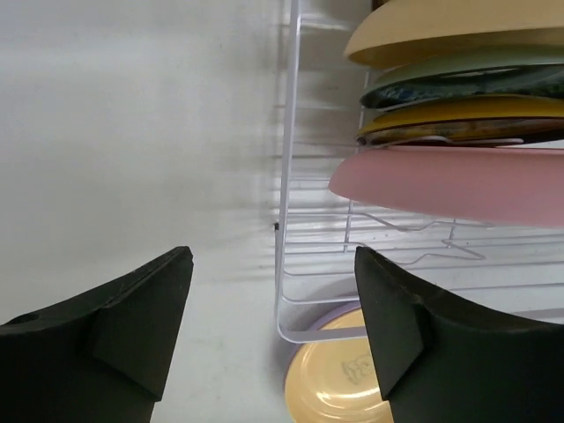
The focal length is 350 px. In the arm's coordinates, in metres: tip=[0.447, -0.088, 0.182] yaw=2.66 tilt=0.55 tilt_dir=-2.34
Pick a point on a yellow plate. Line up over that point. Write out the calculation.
Yellow plate: at (478, 116)
Spot straight below the gripper: (244, 168)
Error right in the image ≈ 0.124 m
Error up in the image ≈ 0.052 m
Image right, in the arm's axes = (cos(yaw), sin(yaw)) = (cos(2.66), sin(2.66)) = (-0.886, 0.463)
Image up, in the arm's axes = (-sin(yaw), cos(yaw)) = (-0.463, -0.886)
Move = error right × image right + error up × image up = 0.124 × (-0.886, 0.463) + 0.052 × (-0.463, -0.886) = (-0.134, 0.011) m
Goal = tip + move = (0.447, -0.088) + (-0.134, 0.011) = (0.313, -0.077) m
Length of the move = √((-0.134)² + 0.011²) = 0.134 m
Lined up to begin with (within 0.02 m)? 0.134 ≥ 0.02, so no
